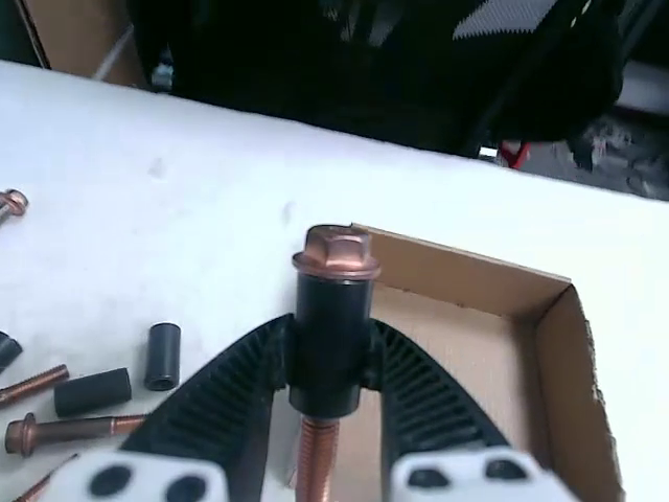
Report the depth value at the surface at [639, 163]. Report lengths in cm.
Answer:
208.7 centimeters
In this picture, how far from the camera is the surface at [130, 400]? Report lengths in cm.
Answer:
24.7 centimeters
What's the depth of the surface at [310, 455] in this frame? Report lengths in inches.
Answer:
5.2 inches
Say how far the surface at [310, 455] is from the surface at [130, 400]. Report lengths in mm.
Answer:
155 millimeters
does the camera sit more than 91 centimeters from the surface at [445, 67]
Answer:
no
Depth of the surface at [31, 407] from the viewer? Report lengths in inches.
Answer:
9.3 inches
